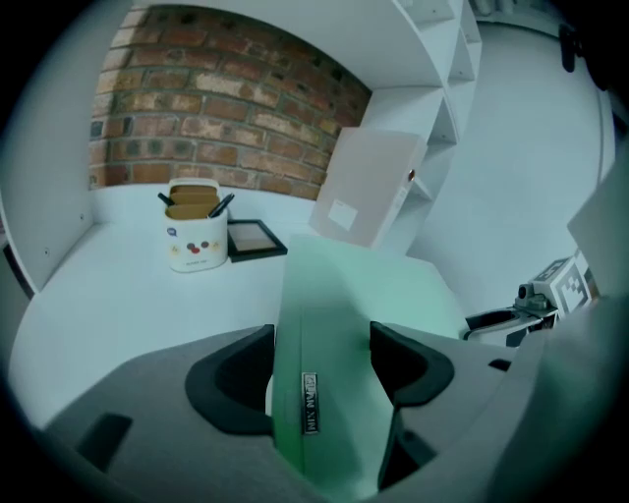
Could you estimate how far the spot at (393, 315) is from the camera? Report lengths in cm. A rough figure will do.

The camera is 11 cm from the spot at (393, 315).

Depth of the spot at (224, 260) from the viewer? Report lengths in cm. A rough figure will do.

The depth is 22 cm.

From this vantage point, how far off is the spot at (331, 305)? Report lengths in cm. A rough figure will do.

Its depth is about 11 cm.

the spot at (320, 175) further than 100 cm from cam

No.

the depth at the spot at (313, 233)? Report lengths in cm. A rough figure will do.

The spot at (313, 233) sits about 45 cm away.

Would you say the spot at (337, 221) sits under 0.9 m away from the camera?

Yes.

